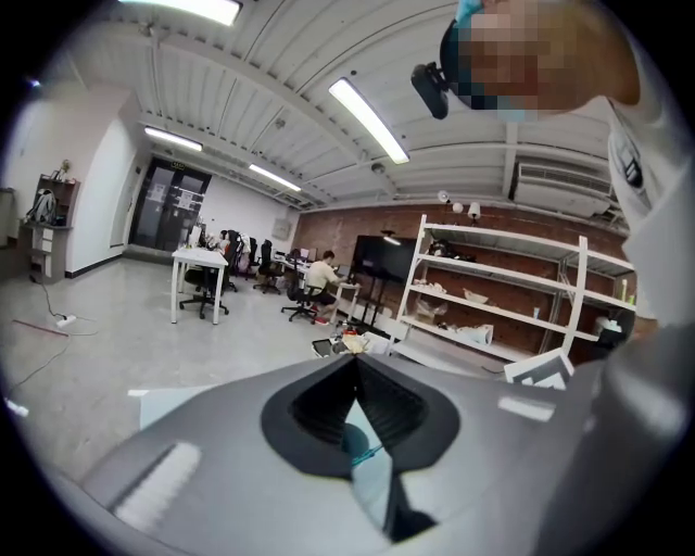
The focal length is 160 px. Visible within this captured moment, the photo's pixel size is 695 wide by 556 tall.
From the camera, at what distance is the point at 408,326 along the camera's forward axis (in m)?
2.567

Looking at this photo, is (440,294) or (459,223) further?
(459,223)

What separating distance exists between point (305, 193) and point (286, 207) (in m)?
0.974

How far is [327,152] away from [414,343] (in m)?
3.371

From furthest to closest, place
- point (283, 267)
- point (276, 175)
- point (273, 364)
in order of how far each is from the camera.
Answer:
point (283, 267), point (276, 175), point (273, 364)

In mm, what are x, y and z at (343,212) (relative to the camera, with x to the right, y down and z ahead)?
(-132, -1609, 3983)

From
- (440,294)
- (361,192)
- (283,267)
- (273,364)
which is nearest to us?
(273,364)

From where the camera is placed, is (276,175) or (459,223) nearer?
(459,223)

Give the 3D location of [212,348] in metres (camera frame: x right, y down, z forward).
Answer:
(-1.257, 0.667, 1.177)

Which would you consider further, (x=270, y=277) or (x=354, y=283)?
(x=270, y=277)

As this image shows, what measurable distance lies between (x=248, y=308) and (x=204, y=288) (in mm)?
791

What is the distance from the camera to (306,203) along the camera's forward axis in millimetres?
4928

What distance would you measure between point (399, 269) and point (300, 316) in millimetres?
1807

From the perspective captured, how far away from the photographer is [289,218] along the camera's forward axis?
5.032 meters

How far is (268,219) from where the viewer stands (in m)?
4.569

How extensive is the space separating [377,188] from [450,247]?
2.089 meters

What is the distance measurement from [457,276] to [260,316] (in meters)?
2.984

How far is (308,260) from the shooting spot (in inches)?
164.25

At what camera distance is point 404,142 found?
69.08 inches

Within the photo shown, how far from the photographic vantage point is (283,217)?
489.9 centimetres

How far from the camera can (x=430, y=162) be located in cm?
196.3

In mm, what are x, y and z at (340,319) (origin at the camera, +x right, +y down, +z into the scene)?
(-164, 852, 3094)

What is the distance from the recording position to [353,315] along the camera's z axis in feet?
10.588
